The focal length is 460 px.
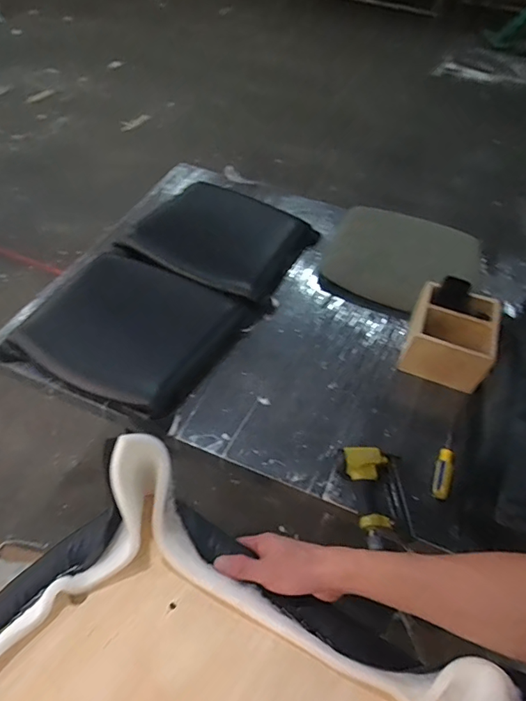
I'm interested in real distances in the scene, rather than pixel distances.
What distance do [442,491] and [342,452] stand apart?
0.709 ft

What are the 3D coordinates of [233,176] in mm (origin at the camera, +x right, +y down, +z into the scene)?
(-110, -651, 1726)

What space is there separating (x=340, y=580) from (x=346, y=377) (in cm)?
76.0

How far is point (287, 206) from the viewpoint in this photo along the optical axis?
5.508 feet

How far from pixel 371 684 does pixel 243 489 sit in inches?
53.06

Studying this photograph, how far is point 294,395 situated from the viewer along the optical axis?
1.176 m

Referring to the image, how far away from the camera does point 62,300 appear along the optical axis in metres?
1.262

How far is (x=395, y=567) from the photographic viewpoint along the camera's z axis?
44.4 centimetres

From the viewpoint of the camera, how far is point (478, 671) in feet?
1.331

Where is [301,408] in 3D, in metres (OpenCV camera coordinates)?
(0.096, 0.142, 1.145)

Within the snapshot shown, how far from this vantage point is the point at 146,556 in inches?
20.21

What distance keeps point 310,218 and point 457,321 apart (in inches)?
27.21

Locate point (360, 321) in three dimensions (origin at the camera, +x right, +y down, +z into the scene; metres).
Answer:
(0.282, -0.084, 1.346)

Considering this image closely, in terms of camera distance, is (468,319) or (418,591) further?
(468,319)

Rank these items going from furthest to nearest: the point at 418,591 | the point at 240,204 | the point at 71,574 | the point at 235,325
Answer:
the point at 240,204
the point at 235,325
the point at 71,574
the point at 418,591

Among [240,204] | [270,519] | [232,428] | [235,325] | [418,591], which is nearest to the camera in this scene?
[418,591]

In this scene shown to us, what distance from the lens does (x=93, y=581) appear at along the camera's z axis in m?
0.479

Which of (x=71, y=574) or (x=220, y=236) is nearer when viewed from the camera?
(x=71, y=574)

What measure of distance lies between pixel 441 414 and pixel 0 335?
1.140 metres

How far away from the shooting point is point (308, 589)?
1.556ft

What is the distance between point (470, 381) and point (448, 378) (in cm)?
5.1

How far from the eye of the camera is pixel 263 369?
1205 mm

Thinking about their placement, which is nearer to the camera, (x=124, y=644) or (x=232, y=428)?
(x=124, y=644)
